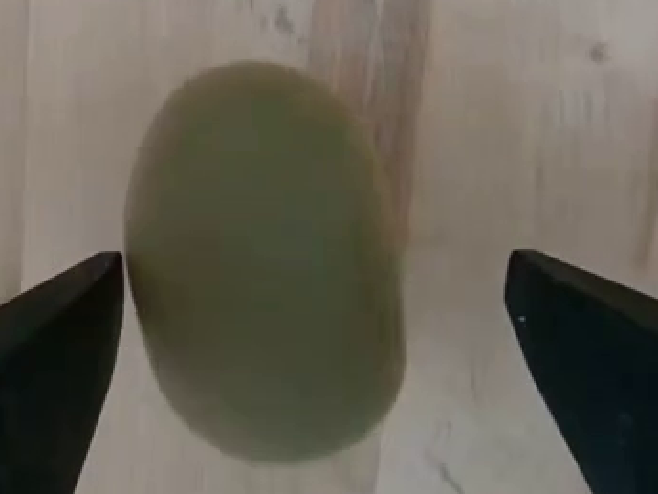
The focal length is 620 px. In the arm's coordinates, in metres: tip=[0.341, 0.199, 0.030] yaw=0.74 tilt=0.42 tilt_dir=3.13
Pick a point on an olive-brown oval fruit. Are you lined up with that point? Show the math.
Olive-brown oval fruit: at (261, 259)
Where the gripper would land: (312, 275)
Offset right in the picture ≈ -0.006 m
Offset up in the picture ≈ 0.005 m
Picture right, in the arm's axes = (cos(yaw), sin(yaw)) = (cos(0.74), sin(0.74)) = (0.738, 0.674)
Picture up, in the arm's axes = (-sin(yaw), cos(yaw)) = (-0.674, 0.738)
Move = offset right * picture right + offset up * picture up = -0.006 * (0.738, 0.674) + 0.005 * (-0.674, 0.738) = (-0.008, 0.000) m
New position = tip + move = (0.341, 0.199) + (-0.008, 0.000) = (0.333, 0.199) m
Length of the move = sqrt((-0.008)^2 + 0.000^2) = 0.008 m
Lined up (within 0.02 m)? 0.008 < 0.02, so yes
